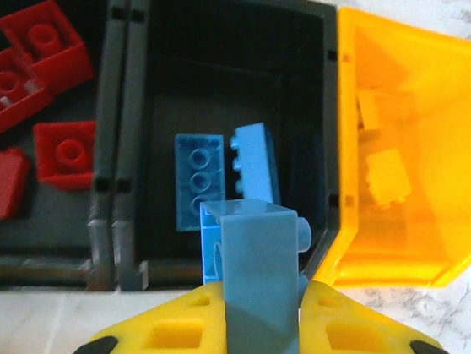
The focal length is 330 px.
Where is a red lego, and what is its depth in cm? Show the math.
Location: (38, 29)
Edge pixels: (27, 61), (73, 28)
Span in the image = sqrt((73 - 27)^2 + (61 - 28)^2) = 57 px
Actual span ≈ 3.2 cm
Distance from the camera = focal length * actual span / span in the image = 330 * 3.2 / 57 = 18.5 cm
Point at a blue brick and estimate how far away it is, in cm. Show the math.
Location: (199, 164)
Edge pixels: (176, 183), (224, 182)
Span in the image = sqrt((224 - 176)^2 + (183 - 182)^2) = 48 px
Actual span ≈ 3.2 cm
Distance from the camera = focal length * actual span / span in the image = 330 * 3.2 / 48 = 22.0 cm
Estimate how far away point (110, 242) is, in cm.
16.4
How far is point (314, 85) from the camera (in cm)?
20.8
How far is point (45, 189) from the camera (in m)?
0.215
